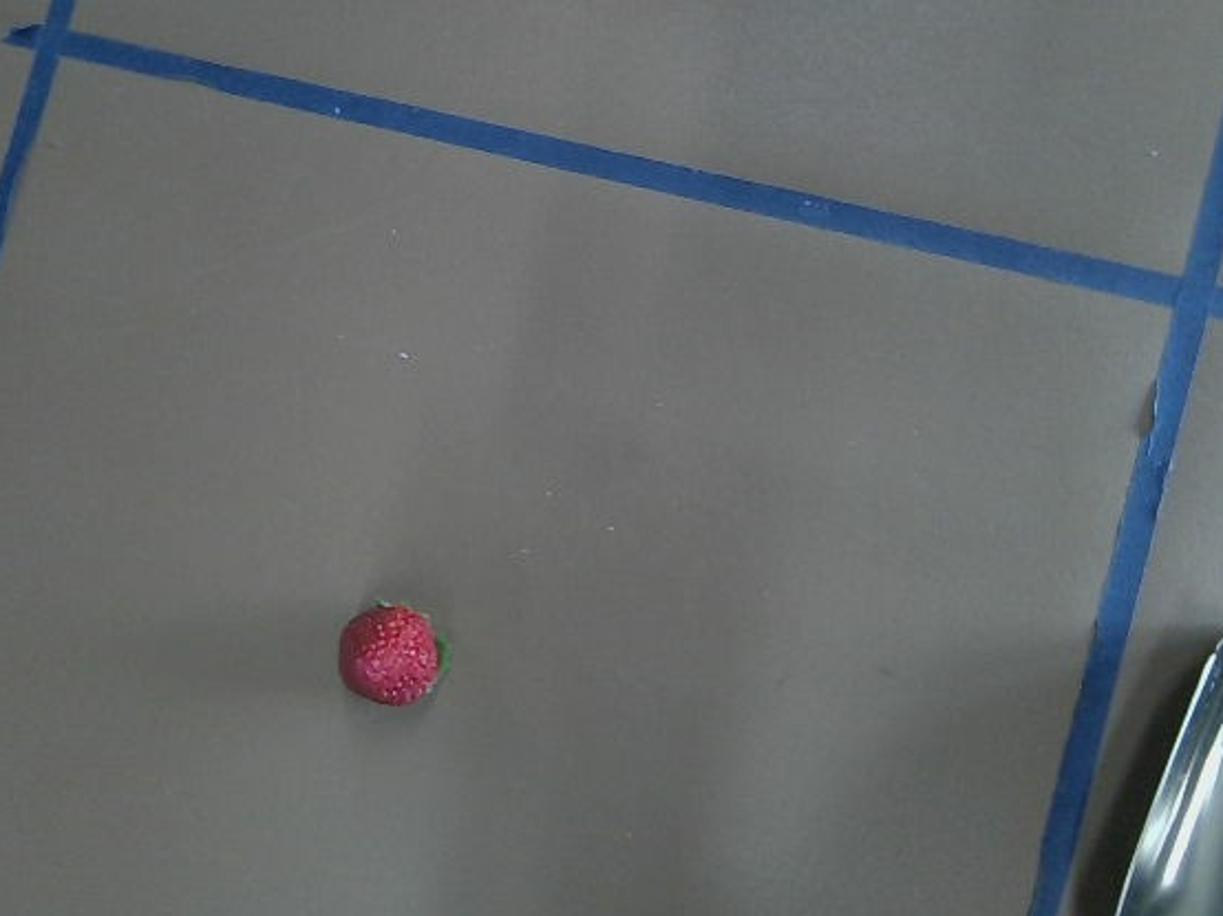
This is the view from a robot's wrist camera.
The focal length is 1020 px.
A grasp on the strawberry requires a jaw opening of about three centimetres.
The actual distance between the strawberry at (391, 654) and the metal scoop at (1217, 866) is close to twenty-five centimetres.
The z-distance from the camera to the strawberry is thirty-one centimetres.
